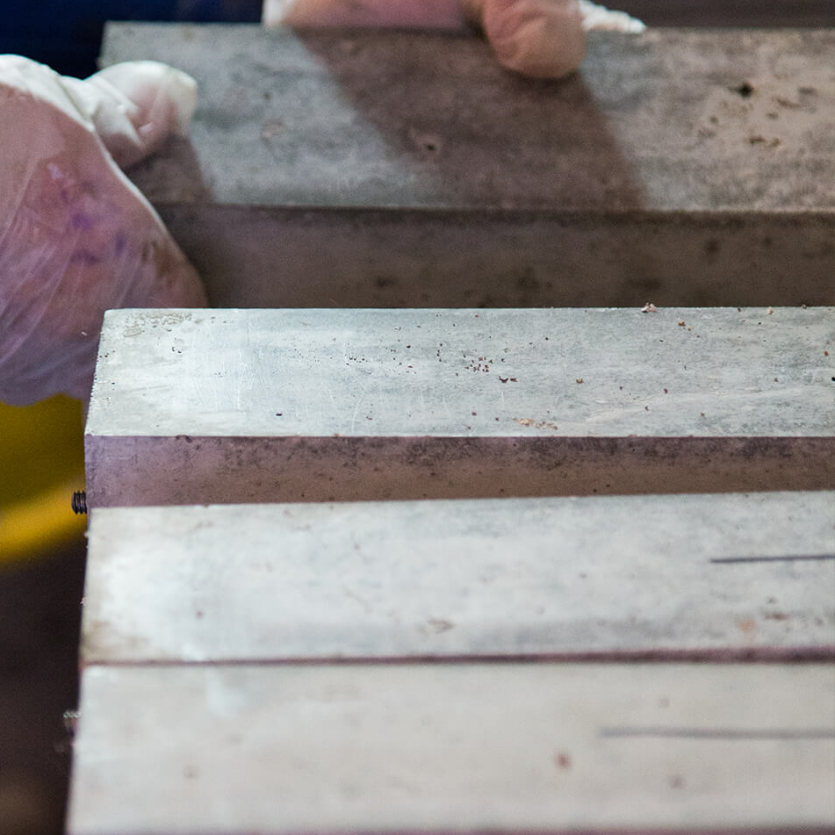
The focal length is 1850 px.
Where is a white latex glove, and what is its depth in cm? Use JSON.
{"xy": [36, 218], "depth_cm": 57.9}
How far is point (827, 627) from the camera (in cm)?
45.2
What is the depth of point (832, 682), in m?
0.445
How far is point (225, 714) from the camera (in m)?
0.436
